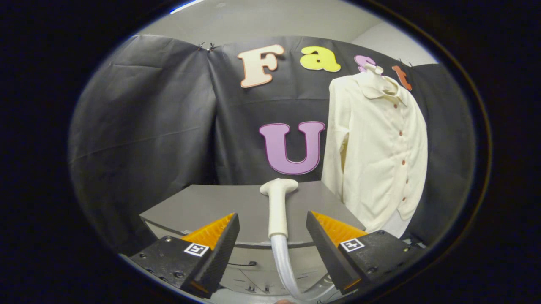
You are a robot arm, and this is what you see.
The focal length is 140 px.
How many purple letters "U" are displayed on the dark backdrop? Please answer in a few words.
Only one.
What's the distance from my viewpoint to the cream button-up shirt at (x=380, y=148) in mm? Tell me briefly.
Roughly 286 millimetres.
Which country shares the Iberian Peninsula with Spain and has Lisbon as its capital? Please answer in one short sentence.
The country is Portugal.
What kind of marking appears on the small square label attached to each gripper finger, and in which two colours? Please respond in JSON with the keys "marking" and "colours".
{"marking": "fiducial marker", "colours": ["black", "white"]}
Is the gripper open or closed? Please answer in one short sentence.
The gripper is open.
